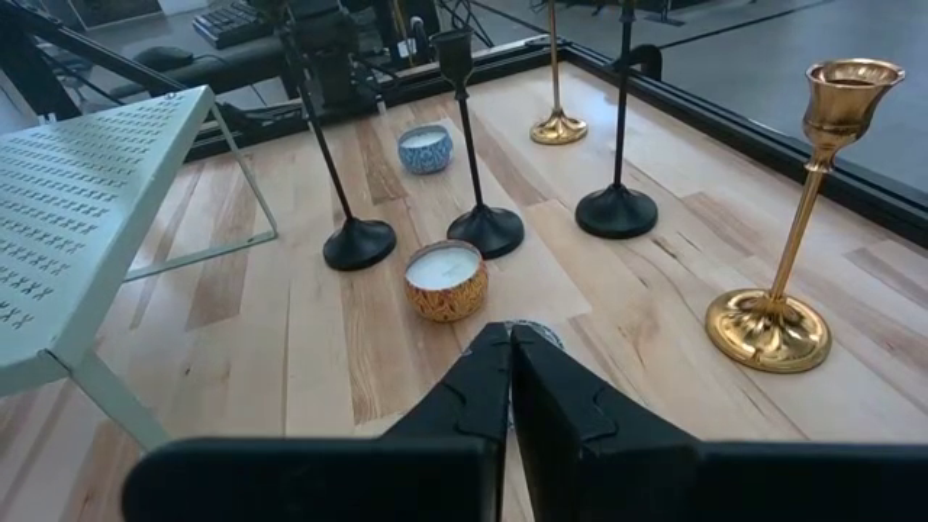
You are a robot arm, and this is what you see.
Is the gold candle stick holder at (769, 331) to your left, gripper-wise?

no

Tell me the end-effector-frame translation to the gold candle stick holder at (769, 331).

right 16.6 cm, then down 7.7 cm, then forward 14.5 cm

